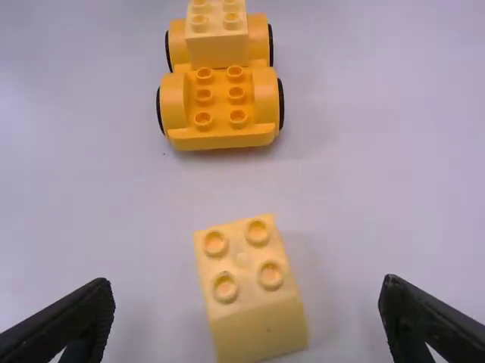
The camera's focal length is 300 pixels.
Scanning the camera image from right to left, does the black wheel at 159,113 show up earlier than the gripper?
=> No
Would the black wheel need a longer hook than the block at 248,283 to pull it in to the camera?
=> Yes
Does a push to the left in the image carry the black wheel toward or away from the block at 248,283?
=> Away from
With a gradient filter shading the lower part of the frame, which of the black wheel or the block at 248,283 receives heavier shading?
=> The block
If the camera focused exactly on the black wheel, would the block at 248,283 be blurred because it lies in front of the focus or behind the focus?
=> In front of the focus
